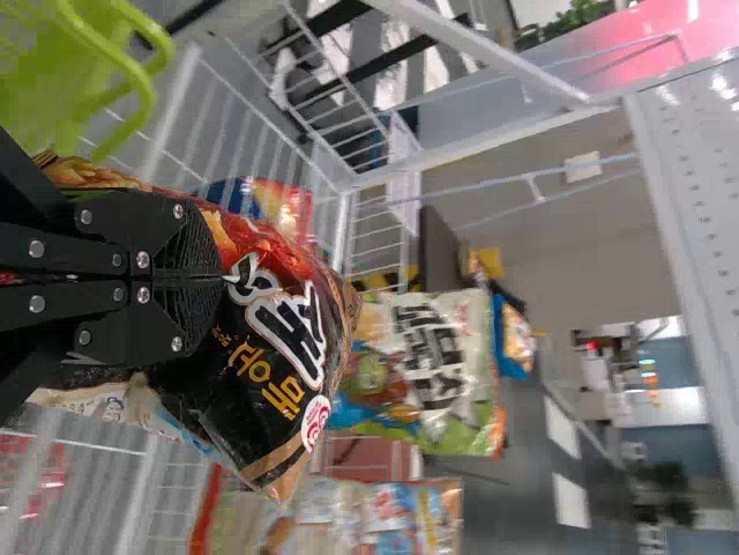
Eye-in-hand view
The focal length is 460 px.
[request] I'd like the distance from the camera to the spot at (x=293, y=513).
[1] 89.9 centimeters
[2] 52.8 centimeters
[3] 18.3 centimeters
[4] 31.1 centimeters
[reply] [4] 31.1 centimeters
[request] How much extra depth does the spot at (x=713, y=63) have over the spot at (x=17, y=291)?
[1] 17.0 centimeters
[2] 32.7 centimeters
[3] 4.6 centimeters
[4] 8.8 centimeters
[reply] [2] 32.7 centimeters
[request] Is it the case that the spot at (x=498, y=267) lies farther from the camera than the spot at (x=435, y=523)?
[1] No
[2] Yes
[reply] [2] Yes
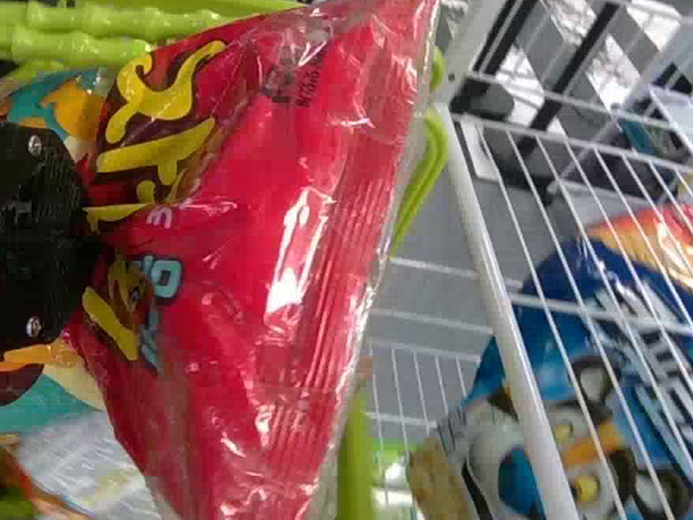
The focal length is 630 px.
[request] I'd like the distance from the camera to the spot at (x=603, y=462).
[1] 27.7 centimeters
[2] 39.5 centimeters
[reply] [2] 39.5 centimeters
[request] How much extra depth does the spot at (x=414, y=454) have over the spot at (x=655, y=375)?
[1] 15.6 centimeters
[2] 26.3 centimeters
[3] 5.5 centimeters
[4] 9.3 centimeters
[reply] [1] 15.6 centimeters
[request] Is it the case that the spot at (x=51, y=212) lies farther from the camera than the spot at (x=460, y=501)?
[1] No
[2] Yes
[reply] [1] No
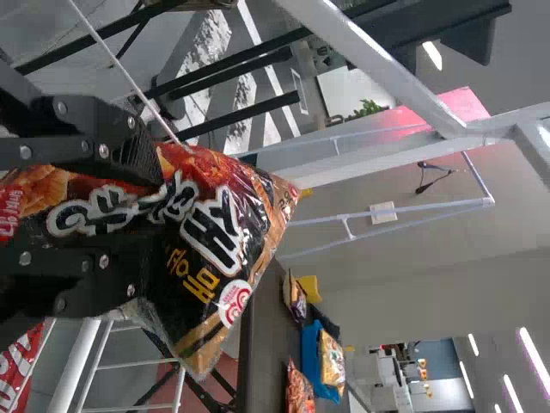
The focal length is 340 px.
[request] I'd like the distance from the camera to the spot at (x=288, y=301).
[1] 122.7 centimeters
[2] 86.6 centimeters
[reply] [1] 122.7 centimeters
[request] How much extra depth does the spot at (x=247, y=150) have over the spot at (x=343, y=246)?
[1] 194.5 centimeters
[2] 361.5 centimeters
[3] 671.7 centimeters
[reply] [1] 194.5 centimeters
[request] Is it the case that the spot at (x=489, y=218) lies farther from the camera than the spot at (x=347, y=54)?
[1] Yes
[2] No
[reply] [1] Yes
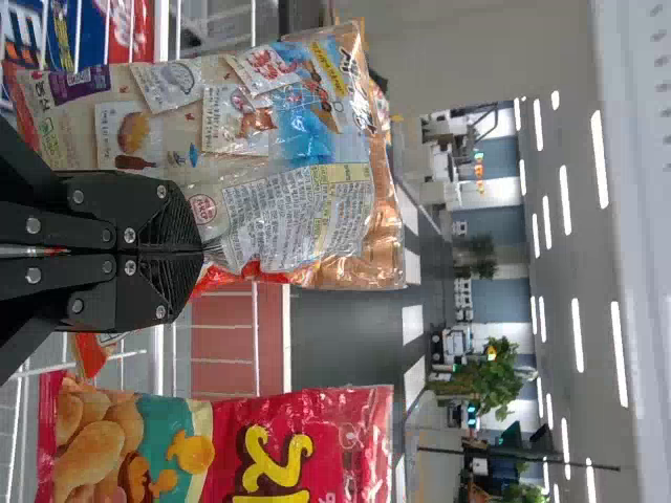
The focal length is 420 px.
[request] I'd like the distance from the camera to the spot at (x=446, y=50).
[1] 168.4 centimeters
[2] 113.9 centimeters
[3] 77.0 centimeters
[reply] [1] 168.4 centimeters
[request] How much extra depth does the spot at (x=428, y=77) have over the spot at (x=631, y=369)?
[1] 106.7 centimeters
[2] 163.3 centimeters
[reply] [2] 163.3 centimeters
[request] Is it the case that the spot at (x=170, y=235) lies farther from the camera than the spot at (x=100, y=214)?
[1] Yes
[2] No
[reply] [1] Yes
